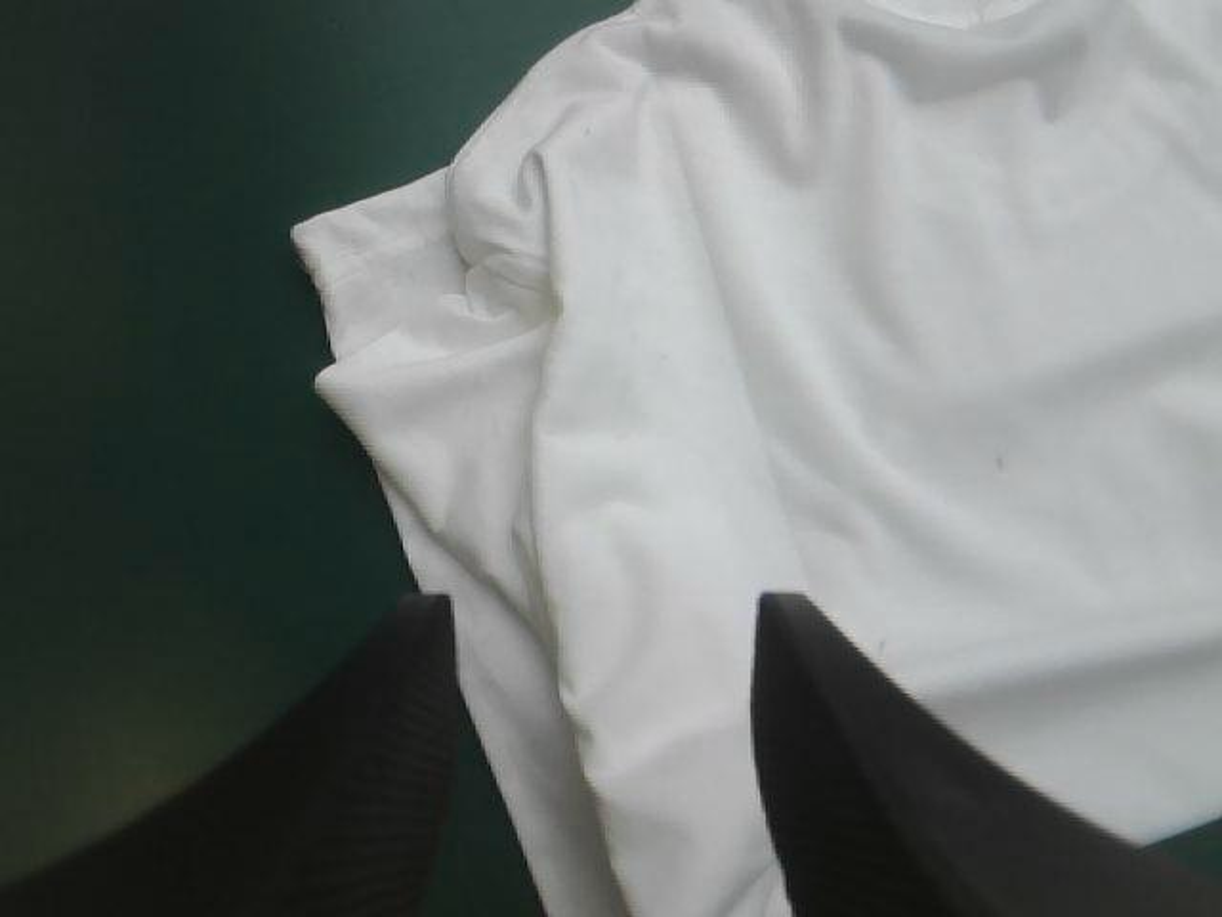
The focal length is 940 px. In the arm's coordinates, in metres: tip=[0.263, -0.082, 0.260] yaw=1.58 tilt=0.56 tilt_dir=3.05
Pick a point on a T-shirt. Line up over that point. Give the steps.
T-shirt: pixel (862, 342)
Going straight down, the gripper lands at: (577, 628)
Gap right in the picture ≈ 0.099 m
Gap up in the picture ≈ 0.091 m
Picture right, in the arm's axes = (cos(yaw), sin(yaw)) = (cos(1.58), sin(1.58)) = (-0.009, 1.000)
Picture up, in the arm's axes = (-sin(yaw), cos(yaw)) = (-1.000, -0.009)
Move = gap right · picture right + gap up · picture up = 0.099 · (-0.009, 1.000) + 0.091 · (-1.000, -0.009) = (-0.092, 0.098) m
Target = tip + move = (0.263, -0.082) + (-0.092, 0.098) = (0.171, 0.016) m
Length of the move = √((-0.092)² + 0.098²) = 0.134 m
Already lined up (within 0.02 m)? 0.134 ≥ 0.02, so no
